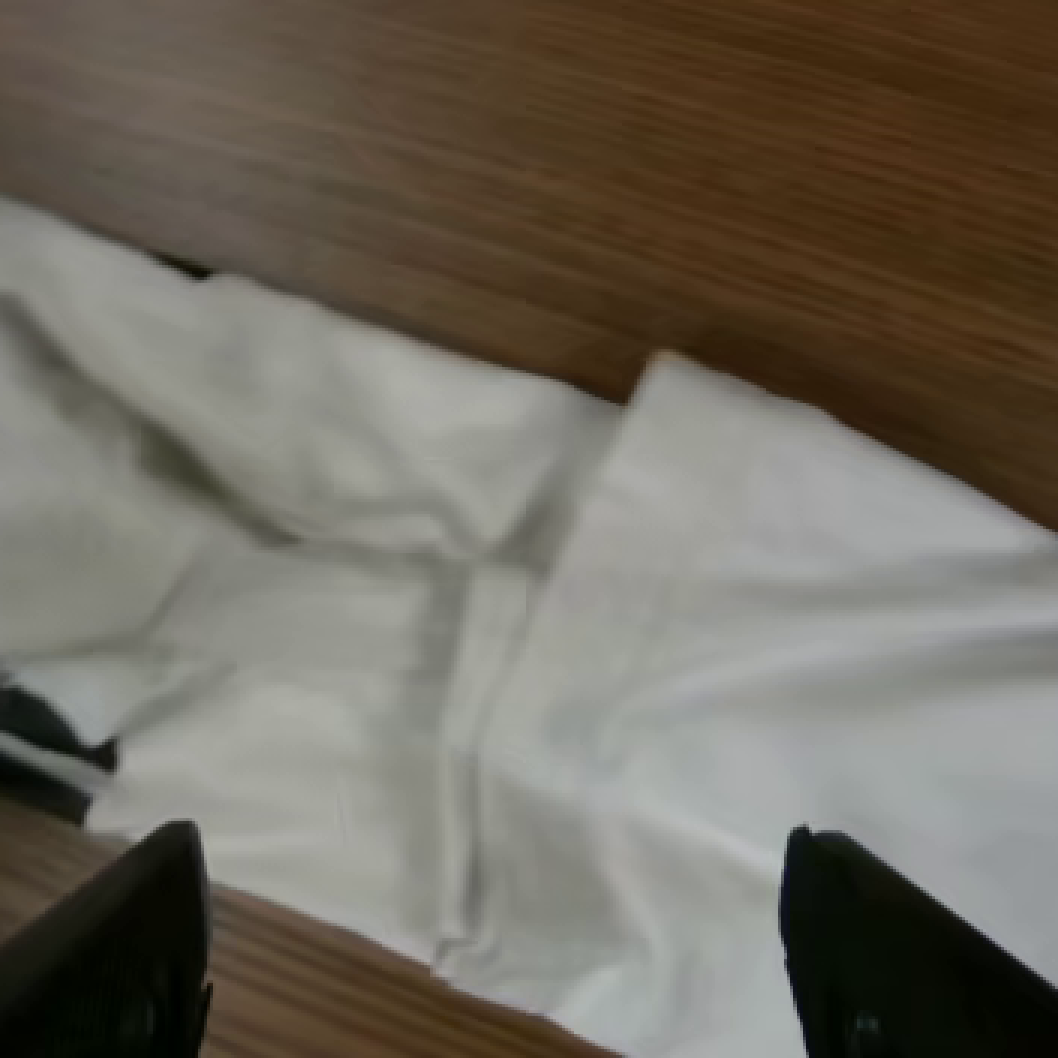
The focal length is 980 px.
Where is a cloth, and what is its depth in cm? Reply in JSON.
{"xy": [503, 638], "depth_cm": 23.5}
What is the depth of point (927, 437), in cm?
22.3
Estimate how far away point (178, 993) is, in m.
0.09
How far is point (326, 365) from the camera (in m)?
0.24
